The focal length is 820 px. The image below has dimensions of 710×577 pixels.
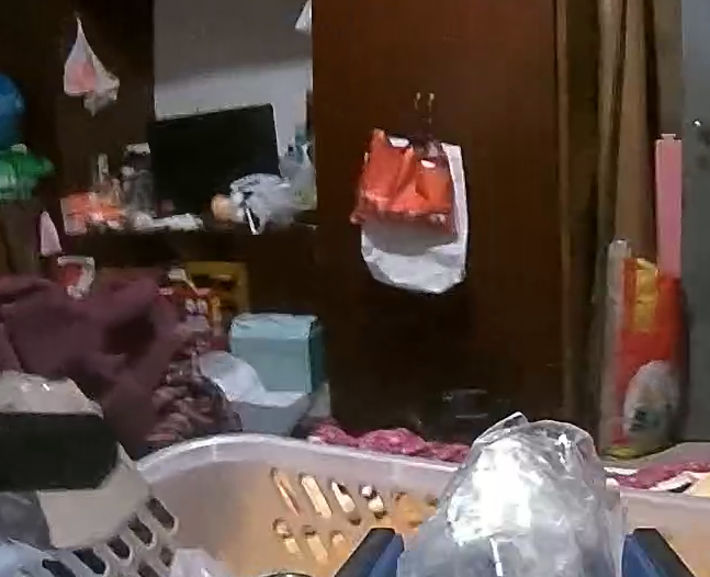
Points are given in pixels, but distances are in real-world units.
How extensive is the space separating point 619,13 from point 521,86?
1.672 ft

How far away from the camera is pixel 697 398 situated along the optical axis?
7.962 feet

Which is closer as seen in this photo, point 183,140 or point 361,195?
point 361,195

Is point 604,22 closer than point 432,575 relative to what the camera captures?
No

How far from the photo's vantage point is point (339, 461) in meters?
0.368

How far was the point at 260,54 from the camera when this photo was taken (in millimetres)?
3118

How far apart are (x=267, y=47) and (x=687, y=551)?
305.4 cm

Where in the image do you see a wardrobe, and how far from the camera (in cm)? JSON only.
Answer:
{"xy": [415, 60], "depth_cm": 235.8}

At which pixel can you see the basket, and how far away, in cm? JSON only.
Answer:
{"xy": [261, 499], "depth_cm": 38.6}

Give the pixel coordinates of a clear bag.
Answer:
(519, 554)

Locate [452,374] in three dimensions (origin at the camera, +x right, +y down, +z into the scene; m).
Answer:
(0.294, 0.260, 2.457)

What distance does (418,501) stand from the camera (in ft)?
1.135

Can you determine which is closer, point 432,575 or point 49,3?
point 432,575

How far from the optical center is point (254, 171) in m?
2.936

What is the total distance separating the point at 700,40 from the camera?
2.260 meters

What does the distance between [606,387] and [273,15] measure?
1.865 meters

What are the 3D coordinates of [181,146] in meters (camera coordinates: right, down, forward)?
(-0.679, -0.548, 3.097)

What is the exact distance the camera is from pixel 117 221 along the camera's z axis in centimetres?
300.2

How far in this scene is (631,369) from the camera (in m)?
2.349

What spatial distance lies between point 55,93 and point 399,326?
67.02 inches
